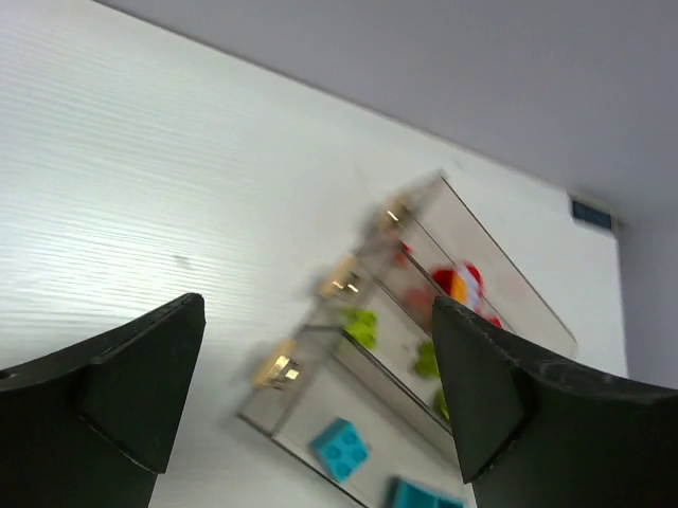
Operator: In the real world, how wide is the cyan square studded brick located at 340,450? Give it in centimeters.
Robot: My estimate is 3.4 centimeters.
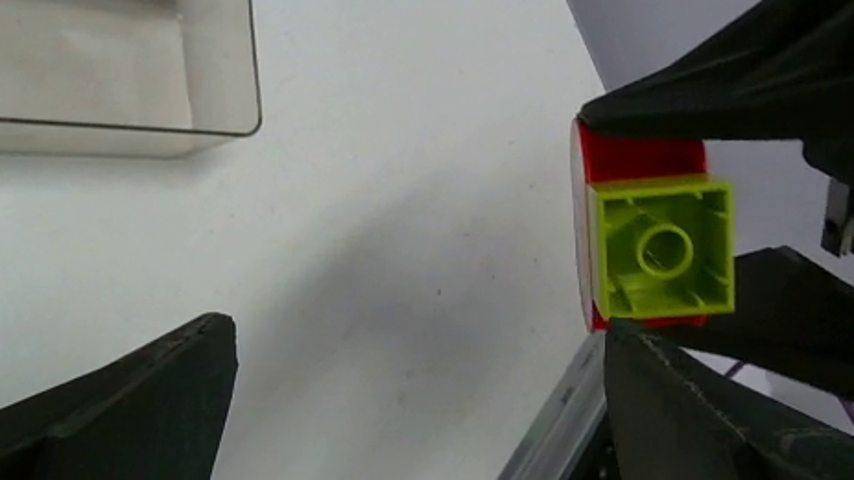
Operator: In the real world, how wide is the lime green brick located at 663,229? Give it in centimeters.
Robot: My estimate is 3.2 centimeters.
